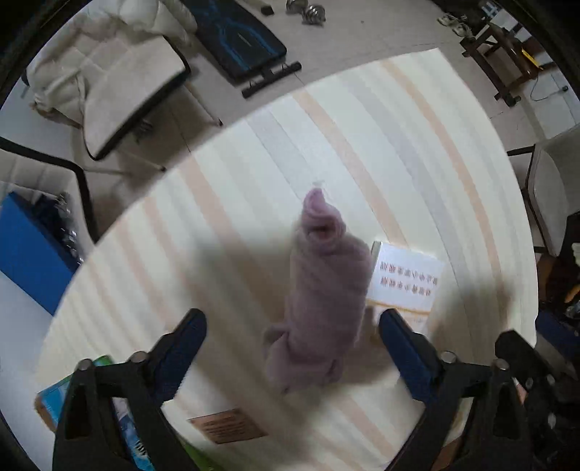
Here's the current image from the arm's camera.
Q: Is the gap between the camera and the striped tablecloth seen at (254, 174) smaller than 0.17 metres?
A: yes
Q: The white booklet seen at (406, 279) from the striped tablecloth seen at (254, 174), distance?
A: 0.106 metres
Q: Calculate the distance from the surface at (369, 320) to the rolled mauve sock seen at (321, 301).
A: 0.054 metres
